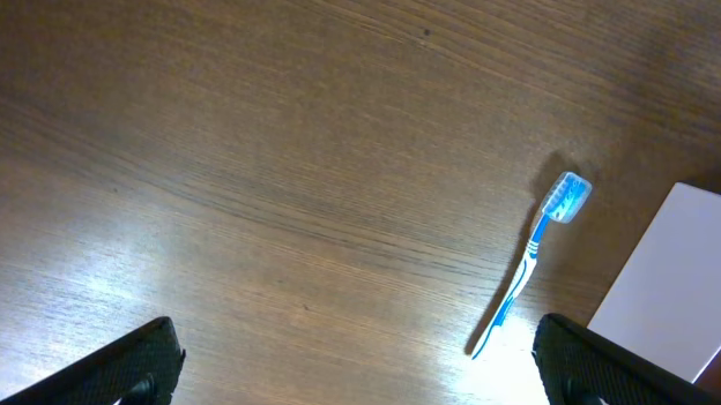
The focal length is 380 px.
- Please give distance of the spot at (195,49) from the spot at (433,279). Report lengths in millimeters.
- approx 254 mm
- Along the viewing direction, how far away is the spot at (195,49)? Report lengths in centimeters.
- 26.4 cm, roughly.
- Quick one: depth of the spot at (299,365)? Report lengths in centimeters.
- 34.9 cm, roughly.
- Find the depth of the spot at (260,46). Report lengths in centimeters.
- 26.2 cm or so.
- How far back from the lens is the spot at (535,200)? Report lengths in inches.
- It's roughly 11.5 in from the lens.
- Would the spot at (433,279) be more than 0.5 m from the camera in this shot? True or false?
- False.
